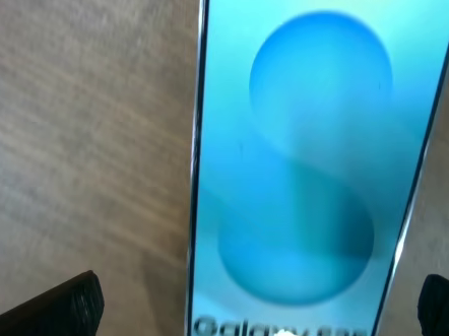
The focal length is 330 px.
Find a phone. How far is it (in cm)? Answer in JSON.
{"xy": [324, 61], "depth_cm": 9.3}
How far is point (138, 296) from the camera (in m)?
0.123
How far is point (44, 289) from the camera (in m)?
0.122
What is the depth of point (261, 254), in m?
0.111
